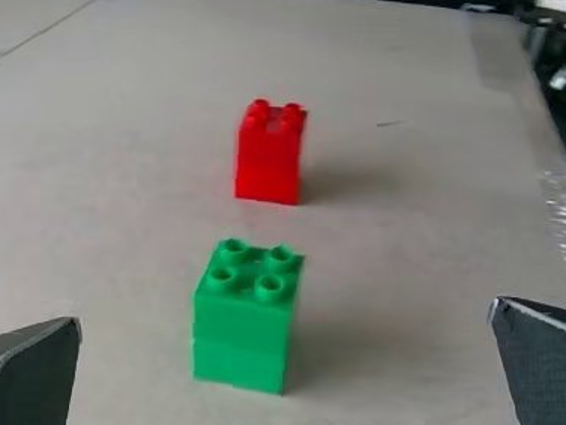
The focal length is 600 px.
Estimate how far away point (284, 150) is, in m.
0.287
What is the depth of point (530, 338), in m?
0.091
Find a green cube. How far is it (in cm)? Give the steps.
Position in the image: (243, 299)
Edges: (231, 384), (254, 246)
Apparent size = √((254 - 231)² + (384 - 246)²) = 140 px
Physical size ≈ 4.9 cm
Distance from the camera = focal length · physical size / apparent size = 600 · 4.9 / 140 = 21.0 cm
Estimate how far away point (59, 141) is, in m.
0.348
